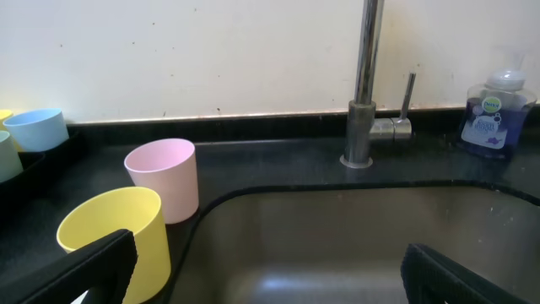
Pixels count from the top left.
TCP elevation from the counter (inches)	6.4
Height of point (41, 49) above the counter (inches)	6.9
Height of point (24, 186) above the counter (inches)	1.0
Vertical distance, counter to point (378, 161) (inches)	0.0
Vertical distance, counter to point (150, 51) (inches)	6.3
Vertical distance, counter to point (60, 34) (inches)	7.6
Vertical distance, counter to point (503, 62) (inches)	4.4
